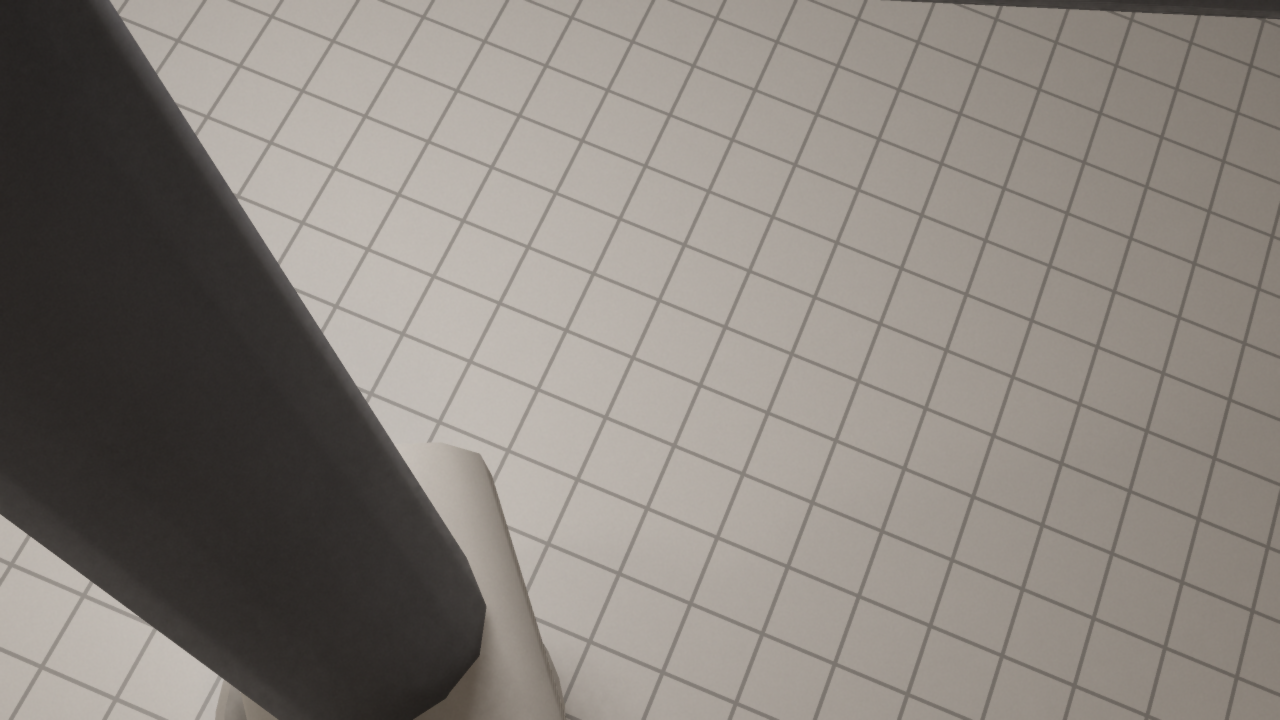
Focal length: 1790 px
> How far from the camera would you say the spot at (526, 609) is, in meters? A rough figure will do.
0.63 metres.
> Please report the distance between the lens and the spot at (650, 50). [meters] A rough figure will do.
0.92 metres.
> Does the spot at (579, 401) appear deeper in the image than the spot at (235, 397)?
Yes.
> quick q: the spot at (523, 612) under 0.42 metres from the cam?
No.
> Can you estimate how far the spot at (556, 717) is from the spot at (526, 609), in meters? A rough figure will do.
0.04 metres.
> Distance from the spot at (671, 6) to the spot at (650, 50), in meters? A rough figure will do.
0.03 metres.
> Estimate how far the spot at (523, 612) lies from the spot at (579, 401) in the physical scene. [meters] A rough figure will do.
0.21 metres.
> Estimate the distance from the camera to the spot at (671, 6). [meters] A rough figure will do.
0.94 metres.
